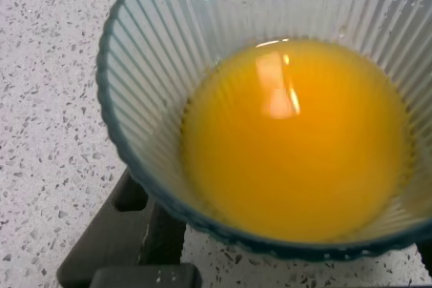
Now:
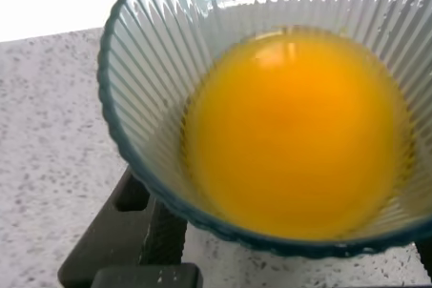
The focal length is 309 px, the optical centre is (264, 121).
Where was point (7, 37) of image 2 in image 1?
out of view
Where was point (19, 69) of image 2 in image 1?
out of view
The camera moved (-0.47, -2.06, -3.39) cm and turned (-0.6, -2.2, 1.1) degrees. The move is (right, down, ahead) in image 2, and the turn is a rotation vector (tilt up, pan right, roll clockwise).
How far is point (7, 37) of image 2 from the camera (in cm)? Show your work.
In image 1: out of view, so can't triangulate
Depth ≈ 27.1 cm
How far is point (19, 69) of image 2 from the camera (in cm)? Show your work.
In image 1: out of view, so can't triangulate
Depth ≈ 25.7 cm
